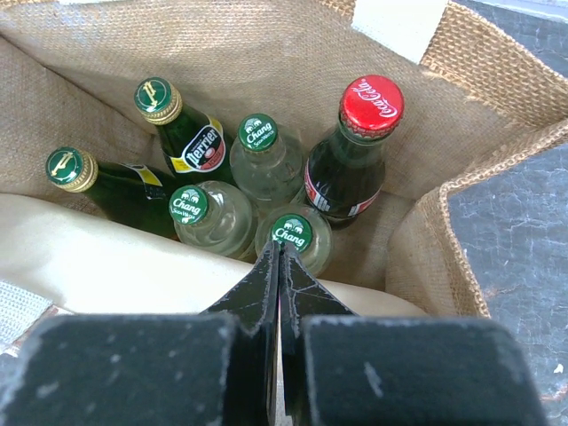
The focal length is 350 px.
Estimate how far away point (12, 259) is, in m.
0.20
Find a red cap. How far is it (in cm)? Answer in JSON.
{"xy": [371, 108], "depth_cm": 14.6}
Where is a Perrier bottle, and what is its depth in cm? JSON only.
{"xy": [196, 145], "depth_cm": 26.6}
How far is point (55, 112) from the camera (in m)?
0.23
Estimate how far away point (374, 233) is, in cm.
37.2
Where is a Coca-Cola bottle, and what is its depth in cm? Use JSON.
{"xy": [343, 177], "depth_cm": 20.9}
